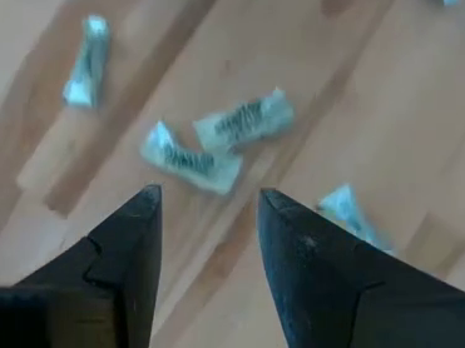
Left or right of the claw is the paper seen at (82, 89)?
left
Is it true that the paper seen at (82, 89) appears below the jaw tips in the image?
no
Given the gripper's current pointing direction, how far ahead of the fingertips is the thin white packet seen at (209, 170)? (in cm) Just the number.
13.4
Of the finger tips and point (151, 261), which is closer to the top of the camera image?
the finger tips
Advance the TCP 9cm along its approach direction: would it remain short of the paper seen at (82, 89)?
yes
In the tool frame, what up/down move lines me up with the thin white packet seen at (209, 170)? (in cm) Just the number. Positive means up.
-4.9
